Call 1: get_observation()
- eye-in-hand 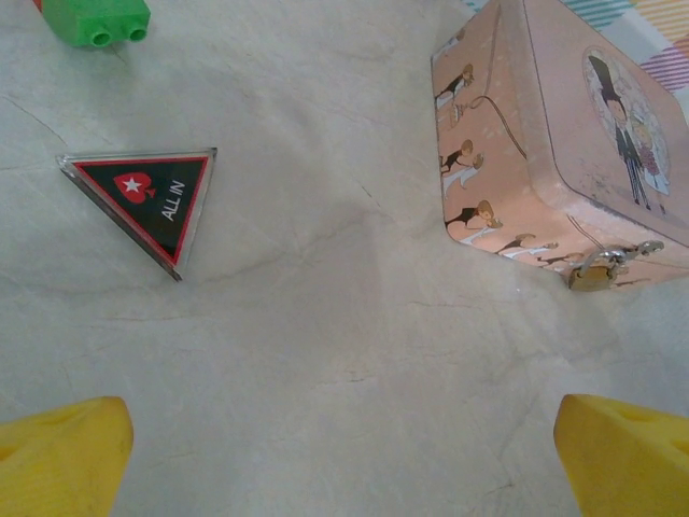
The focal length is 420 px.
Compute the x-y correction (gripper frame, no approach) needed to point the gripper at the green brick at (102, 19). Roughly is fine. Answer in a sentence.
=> Lining the jaws up with the green brick at (102, 19) requires a translation of 100 millimetres to the left and 86 millimetres up.
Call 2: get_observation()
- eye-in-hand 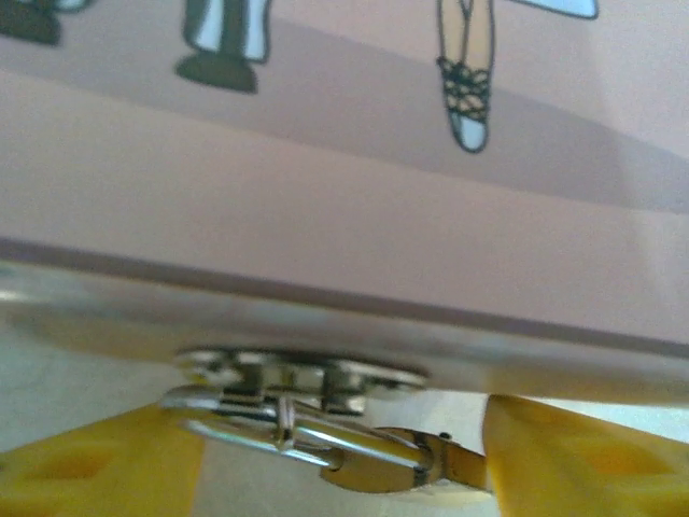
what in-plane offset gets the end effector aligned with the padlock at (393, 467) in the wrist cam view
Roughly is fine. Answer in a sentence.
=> Depth aside, aligning with the padlock at (393, 467) needs a move of 10 millimetres to the right and 0 millimetres down.
